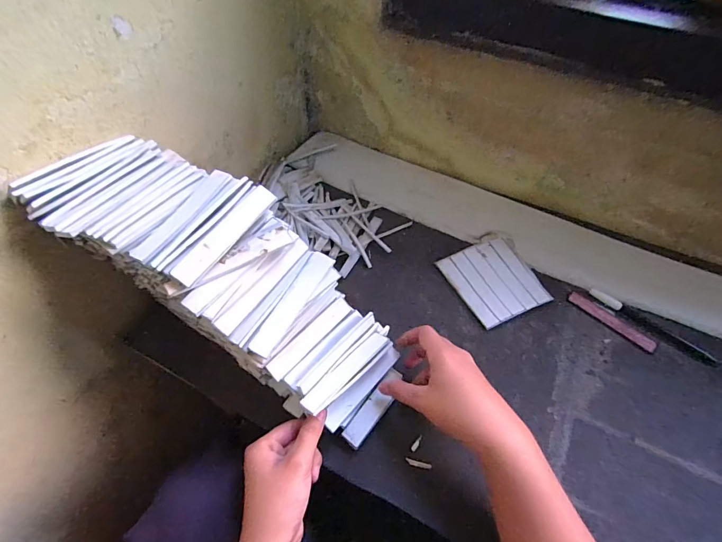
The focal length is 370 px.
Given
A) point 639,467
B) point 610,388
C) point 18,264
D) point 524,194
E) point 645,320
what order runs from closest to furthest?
point 18,264 → point 639,467 → point 610,388 → point 645,320 → point 524,194

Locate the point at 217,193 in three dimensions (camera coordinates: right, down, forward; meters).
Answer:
(-0.127, -0.069, 0.331)

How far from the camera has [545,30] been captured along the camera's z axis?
42.3 cm

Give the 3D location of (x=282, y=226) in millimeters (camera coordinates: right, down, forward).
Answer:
(-70, -40, 330)

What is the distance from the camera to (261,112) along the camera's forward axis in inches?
20.82

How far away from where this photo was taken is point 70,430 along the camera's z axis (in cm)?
43.2

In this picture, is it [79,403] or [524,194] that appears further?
[524,194]

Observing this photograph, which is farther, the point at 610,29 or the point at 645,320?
the point at 645,320

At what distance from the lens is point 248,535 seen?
0.296 m

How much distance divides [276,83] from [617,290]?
1.806 feet

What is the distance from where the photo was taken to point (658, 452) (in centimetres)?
37.2

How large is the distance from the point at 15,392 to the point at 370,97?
552 millimetres

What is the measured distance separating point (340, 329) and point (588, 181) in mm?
388

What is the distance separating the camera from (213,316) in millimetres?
298

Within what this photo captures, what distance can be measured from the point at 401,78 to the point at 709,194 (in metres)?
0.410

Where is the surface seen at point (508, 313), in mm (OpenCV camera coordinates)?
(180, 52, 453)

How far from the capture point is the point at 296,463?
1.037ft

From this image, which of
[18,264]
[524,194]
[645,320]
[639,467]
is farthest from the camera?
[524,194]

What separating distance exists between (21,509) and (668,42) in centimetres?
85.5

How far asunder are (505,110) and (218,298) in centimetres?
42.5

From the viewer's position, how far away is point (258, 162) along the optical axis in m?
0.564

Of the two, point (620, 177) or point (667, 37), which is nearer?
point (667, 37)

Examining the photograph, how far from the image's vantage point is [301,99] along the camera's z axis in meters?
0.601
